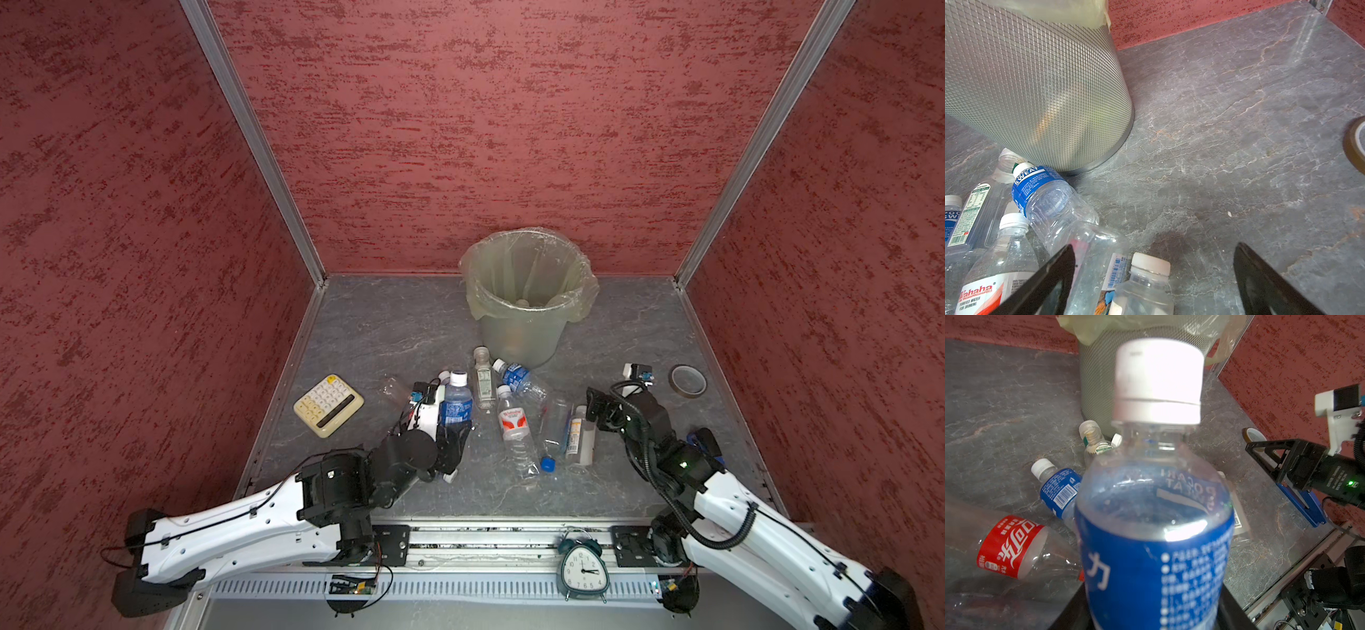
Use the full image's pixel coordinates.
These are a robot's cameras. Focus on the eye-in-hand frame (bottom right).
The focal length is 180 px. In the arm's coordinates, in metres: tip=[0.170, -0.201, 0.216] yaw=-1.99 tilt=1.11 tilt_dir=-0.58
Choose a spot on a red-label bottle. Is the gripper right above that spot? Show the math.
Red-label bottle: at (1010, 546)
Where the gripper would land: (1102, 595)
Gap right in the picture ≈ -0.116 m
Gap up in the picture ≈ 0.040 m
Picture right, in the arm's axes = (cos(yaw), sin(yaw)) = (cos(-1.99), sin(-1.99)) = (-0.407, -0.913)
Picture up, in the arm's axes = (-sin(yaw), cos(yaw)) = (0.913, -0.407)
Move = gap right × picture right + gap up × picture up = -0.116 × (-0.407, -0.913) + 0.040 × (0.913, -0.407) = (0.084, 0.090) m
Goal = tip + move = (0.170, -0.201) + (0.084, 0.090) = (0.254, -0.111) m
Distance to move = √(0.084² + 0.090²) = 0.123 m
Lined up (within 0.02 m)? 0.123 ≥ 0.02, so no
